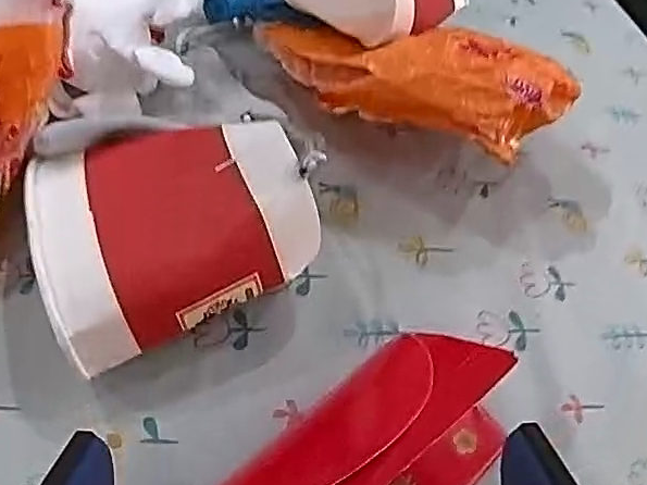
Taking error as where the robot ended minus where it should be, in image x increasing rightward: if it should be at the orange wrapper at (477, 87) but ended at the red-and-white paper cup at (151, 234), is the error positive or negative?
negative
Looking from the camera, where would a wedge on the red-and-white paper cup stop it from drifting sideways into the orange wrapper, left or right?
right
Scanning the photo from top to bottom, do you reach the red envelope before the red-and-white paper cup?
no
